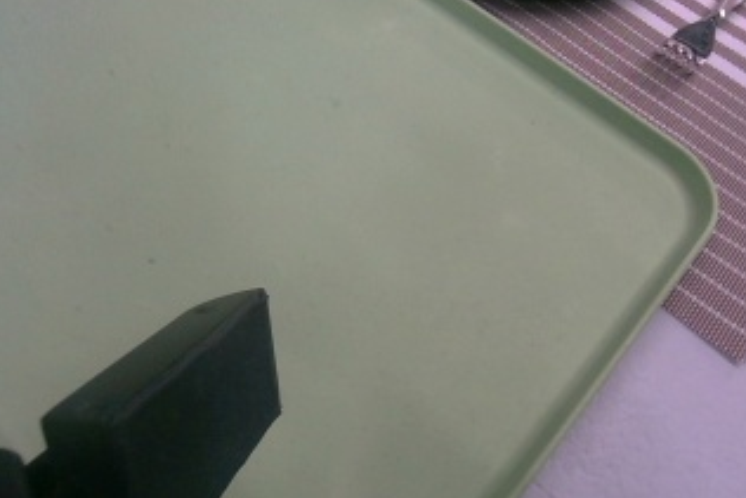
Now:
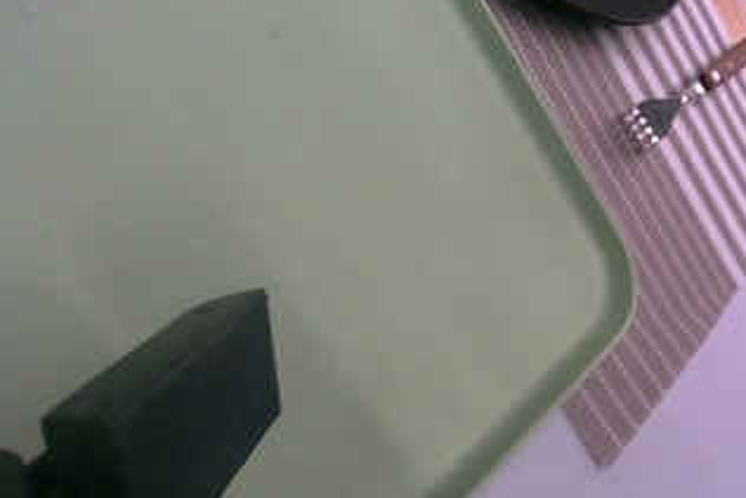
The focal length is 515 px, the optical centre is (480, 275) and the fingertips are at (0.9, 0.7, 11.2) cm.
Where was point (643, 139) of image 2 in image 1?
[688, 64]
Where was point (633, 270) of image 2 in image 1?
[704, 172]
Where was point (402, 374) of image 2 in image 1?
[502, 315]
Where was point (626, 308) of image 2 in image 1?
[709, 207]
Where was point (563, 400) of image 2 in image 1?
[659, 299]
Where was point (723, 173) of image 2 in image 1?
out of view
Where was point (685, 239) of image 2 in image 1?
out of view
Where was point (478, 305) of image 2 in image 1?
[556, 247]
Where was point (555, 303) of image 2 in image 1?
[634, 226]
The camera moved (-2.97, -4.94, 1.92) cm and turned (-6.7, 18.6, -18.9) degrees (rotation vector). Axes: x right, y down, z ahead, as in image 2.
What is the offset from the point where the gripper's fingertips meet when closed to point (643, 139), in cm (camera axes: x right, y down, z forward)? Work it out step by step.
Match in image 1: (688, 64)
Lens distortion: small
With the camera's turn undone = (688, 64) rotated by (6.7, -18.6, 18.9) degrees = (581, 65)
Disparity in y = 65 − 139 = -74 px
Pixels from centre = 65 − 275 = -210 px
Depth = (focal length × move down − pixels from centre × move ahead) ÷ disparity = (515 × (-4.94) − (-210) × 1.92) ÷ (-74) = (-2544.1 − (-403.2)) ÷ (-74) = -2140.9 ÷ (-74) = 28.9 cm
Right of the camera = (x − centre x) × depth ÷ focal length = (643 − 480) × 28.9 ÷ 515 = 9.1 cm
Down from the camera = (y − centre y) × depth ÷ focal length = (139 − 275) × 28.9 ÷ 515 = -7.6 cm
Offset = (right, down, depth) − fingertips = (9.1, -7.6, 28.9) − (0.9, 0.7, 11.2) = (8.2, -8.3, 17.7) cm
Would the fingertips close on that exact spot? no
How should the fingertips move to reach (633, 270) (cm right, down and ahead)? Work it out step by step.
Match in image 1: (704, 172)
Lens distortion: small
With the camera's turn undone = (704, 172) rotated by (6.7, -18.6, 18.9) degrees = (558, 168)
Disparity in y = 168 − 270 = -102 px
Pixels from centre = 168 − 275 = -107 px
Depth = (focal length × move down − pixels from centre × move ahead) ÷ disparity = (515 × (-4.94) − (-107) × 1.92) ÷ (-102) = (-2544.1 − (-205.44)) ÷ (-102) = -2338.66 ÷ (-102) = 22.9 cm
Right of the camera = (x − centre x) × depth ÷ focal length = (633 − 480) × 22.9 ÷ 515 = 6.8 cm
Down from the camera = (y − centre y) × depth ÷ focal length = (270 − 275) × 22.9 ÷ 515 = -0.2 cm
Offset = (right, down, depth) − fingertips = (6.8, -0.2, 22.9) − (0.9, 0.7, 11.2) = (5.9, -0.9, 11.7) cm
Would the fingertips close on that exact spot? no
